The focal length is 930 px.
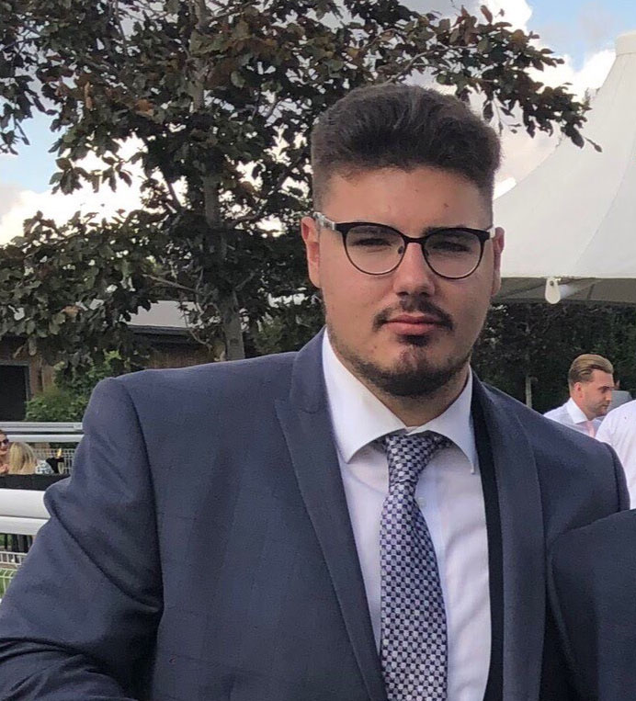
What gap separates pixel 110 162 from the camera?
4.17 m

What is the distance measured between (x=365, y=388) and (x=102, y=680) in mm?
585

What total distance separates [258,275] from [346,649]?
141 inches

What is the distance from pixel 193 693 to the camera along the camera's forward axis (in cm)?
133

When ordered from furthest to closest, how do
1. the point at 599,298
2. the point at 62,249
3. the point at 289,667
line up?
the point at 599,298
the point at 62,249
the point at 289,667

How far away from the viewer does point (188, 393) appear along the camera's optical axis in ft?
4.93

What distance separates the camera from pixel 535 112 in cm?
468

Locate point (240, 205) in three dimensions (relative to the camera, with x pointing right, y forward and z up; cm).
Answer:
(-40, 472, 74)

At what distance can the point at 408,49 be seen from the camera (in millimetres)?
4695

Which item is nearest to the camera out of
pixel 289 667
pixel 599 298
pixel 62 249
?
pixel 289 667

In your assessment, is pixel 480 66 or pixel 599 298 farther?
pixel 599 298

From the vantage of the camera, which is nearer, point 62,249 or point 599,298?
point 62,249

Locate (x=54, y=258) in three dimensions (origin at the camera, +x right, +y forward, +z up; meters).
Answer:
(-1.24, 4.37, 0.43)

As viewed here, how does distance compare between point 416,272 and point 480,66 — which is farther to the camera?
point 480,66

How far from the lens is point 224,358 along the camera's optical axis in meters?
5.02

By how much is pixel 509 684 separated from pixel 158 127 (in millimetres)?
3256

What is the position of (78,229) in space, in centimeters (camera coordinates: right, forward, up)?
(-115, 445, 58)

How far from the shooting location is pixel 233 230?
15.0ft

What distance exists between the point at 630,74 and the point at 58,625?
21.5 ft

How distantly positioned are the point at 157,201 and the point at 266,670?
3518 mm

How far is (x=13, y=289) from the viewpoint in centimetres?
435

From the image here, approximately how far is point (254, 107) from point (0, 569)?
2.62 meters

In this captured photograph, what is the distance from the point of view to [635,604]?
53.4 inches
